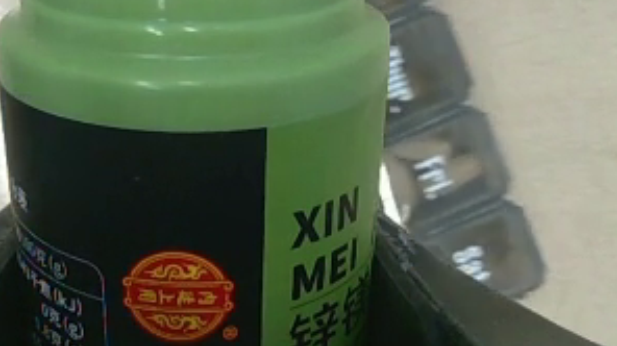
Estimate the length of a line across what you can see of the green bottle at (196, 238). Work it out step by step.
Actual span ≈ 4.5 cm
Endpoints: (19, 238), (372, 238)
Span in the image = 372 - 19 = 353 px
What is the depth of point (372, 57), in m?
0.10
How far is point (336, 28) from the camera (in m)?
0.09
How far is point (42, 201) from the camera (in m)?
0.10
